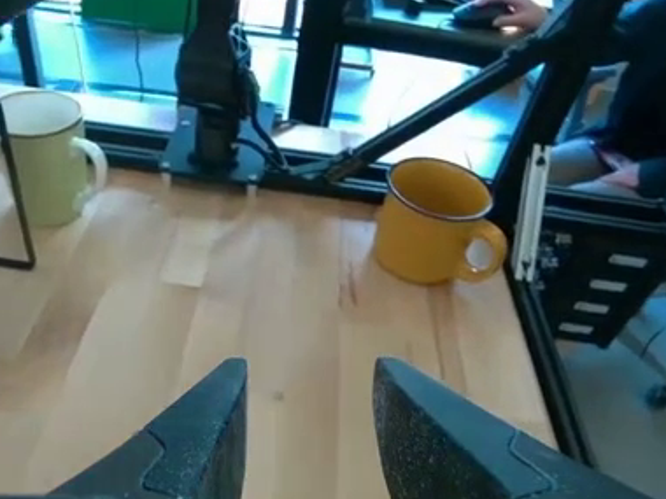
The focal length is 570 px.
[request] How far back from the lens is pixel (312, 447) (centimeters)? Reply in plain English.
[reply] Pixel (312, 447) appears at a camera distance of 45.8 centimeters.
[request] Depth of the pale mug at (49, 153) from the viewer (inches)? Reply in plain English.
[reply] The pale mug at (49, 153) lies at roughly 21.0 inches from the camera.
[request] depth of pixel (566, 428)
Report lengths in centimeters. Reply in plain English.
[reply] Looking through the camera, pixel (566, 428) is about 52.2 centimeters away.
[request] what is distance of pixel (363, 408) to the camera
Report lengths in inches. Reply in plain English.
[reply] Pixel (363, 408) is at a depth of 19.6 inches.
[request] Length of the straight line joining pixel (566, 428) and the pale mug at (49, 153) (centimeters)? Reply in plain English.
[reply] The direct distance between pixel (566, 428) and the pale mug at (49, 153) works out to 54.7 centimeters.
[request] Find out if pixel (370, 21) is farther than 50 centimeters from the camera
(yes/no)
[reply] yes
